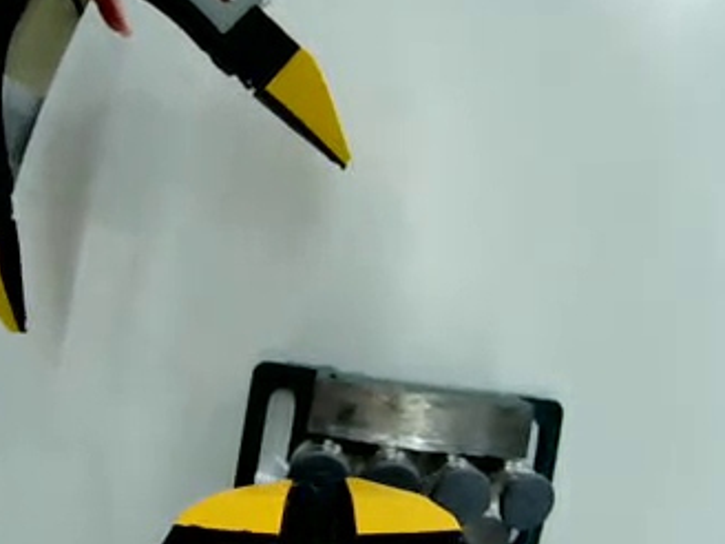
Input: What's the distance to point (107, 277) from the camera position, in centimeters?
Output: It's 20.6 cm away.
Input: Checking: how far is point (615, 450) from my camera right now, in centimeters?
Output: 19.3 cm, roughly.
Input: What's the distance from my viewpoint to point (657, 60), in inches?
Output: Roughly 9.6 in from the viewpoint.
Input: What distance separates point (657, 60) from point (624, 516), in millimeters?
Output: Approximately 270 mm.
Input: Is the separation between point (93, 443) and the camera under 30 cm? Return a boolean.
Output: true
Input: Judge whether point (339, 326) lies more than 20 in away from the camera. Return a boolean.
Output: false
